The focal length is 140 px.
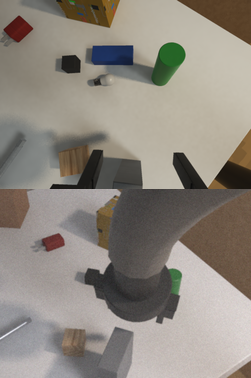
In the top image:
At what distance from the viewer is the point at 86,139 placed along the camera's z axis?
0.223 meters

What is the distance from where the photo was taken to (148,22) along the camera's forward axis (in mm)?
253

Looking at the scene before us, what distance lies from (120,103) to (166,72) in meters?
0.094

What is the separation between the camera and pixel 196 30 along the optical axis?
0.243 meters

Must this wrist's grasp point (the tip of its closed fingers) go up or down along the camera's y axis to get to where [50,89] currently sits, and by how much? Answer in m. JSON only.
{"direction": "up", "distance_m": 0.064}

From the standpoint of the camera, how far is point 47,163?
0.725 ft

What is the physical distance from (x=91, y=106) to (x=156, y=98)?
0.107 meters

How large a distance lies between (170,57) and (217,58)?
0.131m

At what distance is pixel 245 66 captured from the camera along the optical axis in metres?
0.224

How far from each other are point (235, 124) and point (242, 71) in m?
0.085

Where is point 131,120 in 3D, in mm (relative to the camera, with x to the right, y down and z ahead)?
(10, 41, 223)

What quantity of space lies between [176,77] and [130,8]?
15.6cm

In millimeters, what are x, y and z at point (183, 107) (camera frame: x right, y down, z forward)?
(91, 20, 220)

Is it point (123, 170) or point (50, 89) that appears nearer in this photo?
point (123, 170)

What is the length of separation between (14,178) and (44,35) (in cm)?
24.9

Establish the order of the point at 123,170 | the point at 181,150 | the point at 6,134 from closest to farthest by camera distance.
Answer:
the point at 123,170, the point at 181,150, the point at 6,134

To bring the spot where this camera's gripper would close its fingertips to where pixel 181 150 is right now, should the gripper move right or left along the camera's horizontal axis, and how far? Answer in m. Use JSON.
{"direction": "right", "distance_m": 0.072}

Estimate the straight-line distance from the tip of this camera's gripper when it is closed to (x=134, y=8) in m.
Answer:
0.255

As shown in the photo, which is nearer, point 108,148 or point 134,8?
point 108,148

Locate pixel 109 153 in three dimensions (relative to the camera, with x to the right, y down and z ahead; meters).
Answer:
(-0.025, 0.090, 0.216)

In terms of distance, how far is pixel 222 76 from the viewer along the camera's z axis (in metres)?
0.224

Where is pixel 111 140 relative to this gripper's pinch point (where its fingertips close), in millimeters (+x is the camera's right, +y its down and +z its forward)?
(-32, 16, 95)

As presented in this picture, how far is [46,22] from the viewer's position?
0.892 feet

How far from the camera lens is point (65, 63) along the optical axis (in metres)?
0.227

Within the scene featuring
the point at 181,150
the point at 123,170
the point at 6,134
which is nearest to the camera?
the point at 123,170

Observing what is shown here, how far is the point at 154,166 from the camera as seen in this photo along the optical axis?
207 mm
